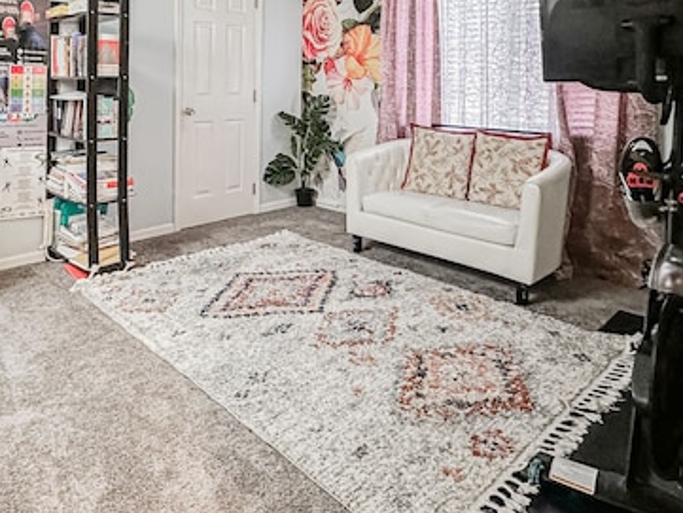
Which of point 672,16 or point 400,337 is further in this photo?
point 400,337

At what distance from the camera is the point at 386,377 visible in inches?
95.4

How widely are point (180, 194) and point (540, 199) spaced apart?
2680 mm

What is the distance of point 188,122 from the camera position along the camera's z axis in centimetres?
441

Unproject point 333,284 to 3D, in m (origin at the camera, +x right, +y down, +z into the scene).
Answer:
(-0.06, 0.16, 3.43)

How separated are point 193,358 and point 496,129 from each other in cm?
274

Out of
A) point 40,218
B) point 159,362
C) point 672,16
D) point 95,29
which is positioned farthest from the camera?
point 40,218

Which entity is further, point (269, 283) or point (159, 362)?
point (269, 283)

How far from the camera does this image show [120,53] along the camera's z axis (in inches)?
126

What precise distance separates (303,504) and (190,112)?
3.42 m

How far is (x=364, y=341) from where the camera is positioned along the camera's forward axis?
2729 mm

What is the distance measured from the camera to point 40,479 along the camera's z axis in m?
1.73

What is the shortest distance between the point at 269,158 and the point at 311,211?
622 millimetres

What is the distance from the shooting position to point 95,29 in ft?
10.2

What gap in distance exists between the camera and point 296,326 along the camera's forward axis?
285cm

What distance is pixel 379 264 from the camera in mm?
3863

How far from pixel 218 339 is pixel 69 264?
59.9 inches

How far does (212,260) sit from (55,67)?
1591 mm

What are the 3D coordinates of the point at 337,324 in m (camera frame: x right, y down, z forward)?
(-0.03, 0.33, 2.90)

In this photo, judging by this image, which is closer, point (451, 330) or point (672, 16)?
point (672, 16)

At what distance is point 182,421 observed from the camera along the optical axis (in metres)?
2.08

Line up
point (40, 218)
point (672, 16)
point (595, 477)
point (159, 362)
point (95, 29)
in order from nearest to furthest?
point (672, 16) → point (595, 477) → point (159, 362) → point (95, 29) → point (40, 218)

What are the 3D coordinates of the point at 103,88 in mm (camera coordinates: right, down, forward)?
(-1477, -1041, 3352)
